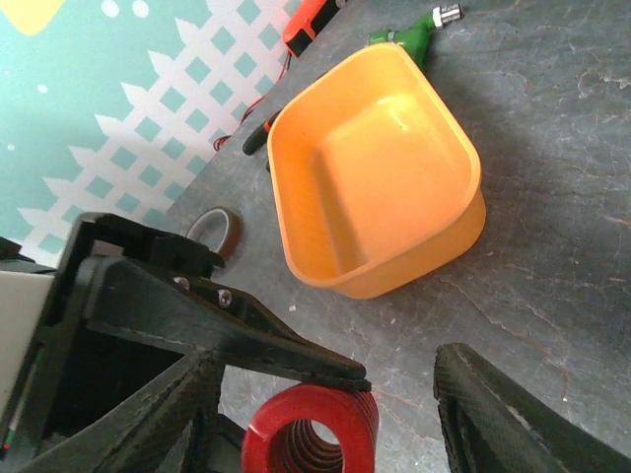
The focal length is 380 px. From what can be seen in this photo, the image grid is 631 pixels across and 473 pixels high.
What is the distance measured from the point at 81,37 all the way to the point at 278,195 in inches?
14.64

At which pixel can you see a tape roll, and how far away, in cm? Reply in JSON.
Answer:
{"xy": [216, 229], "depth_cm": 49.5}

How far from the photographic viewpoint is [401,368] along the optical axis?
0.283m

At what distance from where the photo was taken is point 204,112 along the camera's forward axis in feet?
1.996

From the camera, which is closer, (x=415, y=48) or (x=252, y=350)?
(x=252, y=350)

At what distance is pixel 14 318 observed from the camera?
0.392ft

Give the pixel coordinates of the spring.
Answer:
(314, 432)

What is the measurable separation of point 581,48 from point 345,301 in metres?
0.288

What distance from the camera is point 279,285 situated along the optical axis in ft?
1.287

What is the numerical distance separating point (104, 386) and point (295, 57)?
0.578m

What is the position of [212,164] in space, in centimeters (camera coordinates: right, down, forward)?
(-15.5, -10.9, 59.0)

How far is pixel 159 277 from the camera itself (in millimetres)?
111

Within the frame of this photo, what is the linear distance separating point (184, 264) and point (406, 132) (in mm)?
288

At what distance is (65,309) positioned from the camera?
4.93 inches

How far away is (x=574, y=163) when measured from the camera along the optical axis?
0.276 meters

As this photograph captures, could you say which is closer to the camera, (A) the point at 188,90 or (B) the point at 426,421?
(B) the point at 426,421

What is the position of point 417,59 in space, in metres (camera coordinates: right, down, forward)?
(0.111, -0.185, 0.402)

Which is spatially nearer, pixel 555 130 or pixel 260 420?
pixel 260 420

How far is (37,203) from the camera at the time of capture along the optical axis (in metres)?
0.565
